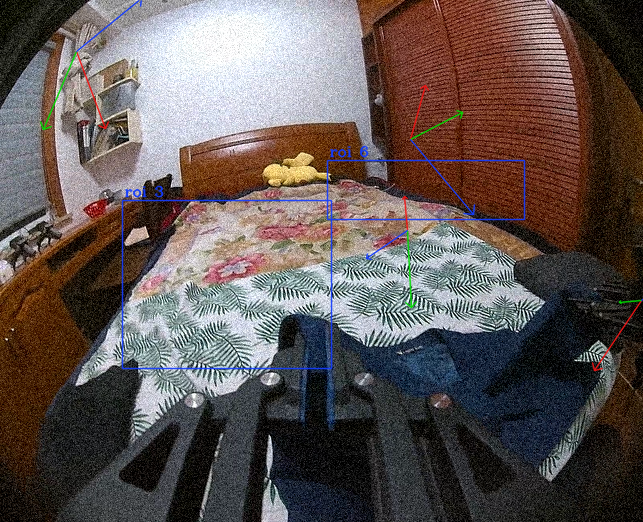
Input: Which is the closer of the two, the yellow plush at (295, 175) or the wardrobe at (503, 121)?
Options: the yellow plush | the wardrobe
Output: the wardrobe
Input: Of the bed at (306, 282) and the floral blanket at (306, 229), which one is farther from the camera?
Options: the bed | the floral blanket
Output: the floral blanket
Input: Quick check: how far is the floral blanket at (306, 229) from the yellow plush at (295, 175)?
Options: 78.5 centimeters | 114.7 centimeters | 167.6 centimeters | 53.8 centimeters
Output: 78.5 centimeters
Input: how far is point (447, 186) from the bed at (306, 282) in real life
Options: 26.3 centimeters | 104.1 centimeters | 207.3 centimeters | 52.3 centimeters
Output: 104.1 centimeters
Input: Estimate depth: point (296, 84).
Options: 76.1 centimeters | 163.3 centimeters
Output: 163.3 centimeters
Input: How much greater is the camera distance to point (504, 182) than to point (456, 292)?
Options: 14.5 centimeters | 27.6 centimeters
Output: 27.6 centimeters
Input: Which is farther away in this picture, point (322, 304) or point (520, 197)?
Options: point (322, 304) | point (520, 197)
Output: point (520, 197)
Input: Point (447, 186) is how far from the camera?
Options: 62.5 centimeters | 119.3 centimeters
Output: 119.3 centimeters
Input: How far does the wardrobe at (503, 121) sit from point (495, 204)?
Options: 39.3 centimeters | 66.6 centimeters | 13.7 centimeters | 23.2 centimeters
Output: 39.3 centimeters
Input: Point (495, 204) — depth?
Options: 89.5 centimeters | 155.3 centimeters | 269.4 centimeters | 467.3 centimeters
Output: 89.5 centimeters
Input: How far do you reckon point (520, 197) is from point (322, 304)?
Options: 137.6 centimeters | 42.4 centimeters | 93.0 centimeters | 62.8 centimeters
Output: 93.0 centimeters
